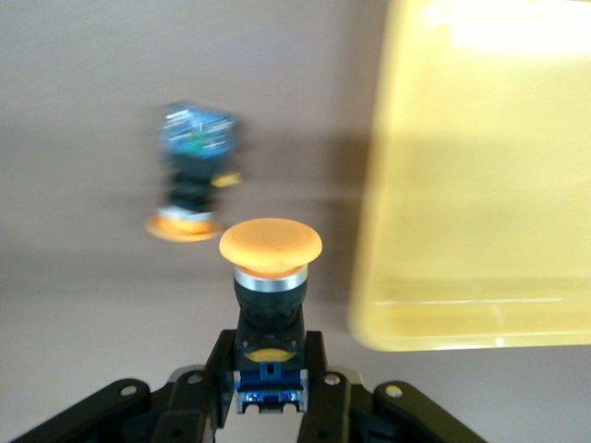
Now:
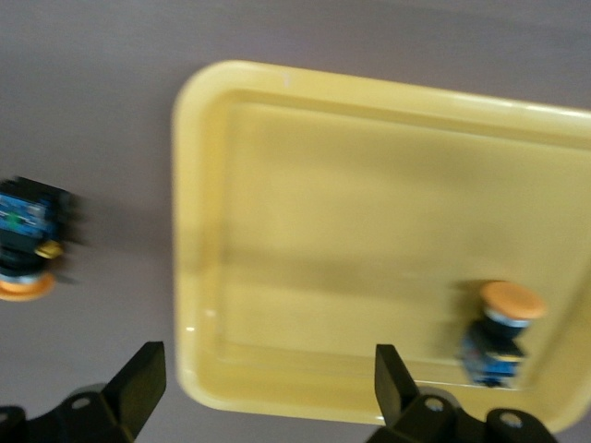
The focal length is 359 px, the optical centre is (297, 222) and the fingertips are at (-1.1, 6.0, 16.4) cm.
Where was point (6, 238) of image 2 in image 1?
[184, 166]
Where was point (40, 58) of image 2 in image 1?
out of view
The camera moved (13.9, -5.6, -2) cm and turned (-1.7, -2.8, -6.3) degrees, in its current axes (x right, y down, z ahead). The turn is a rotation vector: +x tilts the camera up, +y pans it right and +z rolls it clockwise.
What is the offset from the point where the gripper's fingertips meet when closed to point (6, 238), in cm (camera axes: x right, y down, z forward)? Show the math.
In image 1: (184, 166)
Lens distortion: small
Corrected for the turn = (184, 166) rotated by (1.7, 2.8, 6.3) degrees = (210, 145)
Disparity in x = 210 - 6 = 204 px
Pixels from centre = 210 - 297 = -87 px
Depth = (focal length × move right - pixels from centre × move ahead) / disparity = (359 × 13.9 - (-87) × (-2)) / 204 = (4990.1 - 174) / 204 = 4816.1 / 204 = 23.6 cm
Right of the camera ≈ -19.4 cm
Down from the camera ≈ 1.0 cm
From the fingertips = (right, down, depth) - fingertips = (-19.4, 1.0, 23.6) - (-1.1, 6.0, 16.4) = (-18.3, -5.0, 7.2) cm
Between the fingers? no
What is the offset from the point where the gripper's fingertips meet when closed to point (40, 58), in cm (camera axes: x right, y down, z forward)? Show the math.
In image 1: out of view, so can't triangulate
Estimated depth ≈ 21.0 cm
Right of the camera ≈ -15.3 cm
Down from the camera ≈ -9.8 cm
From the fingertips = (right, down, depth) - fingertips = (-15.3, -9.8, 21.0) - (-1.1, 6.0, 16.4) = (-14.2, -15.8, 4.6) cm
Between the fingers? no
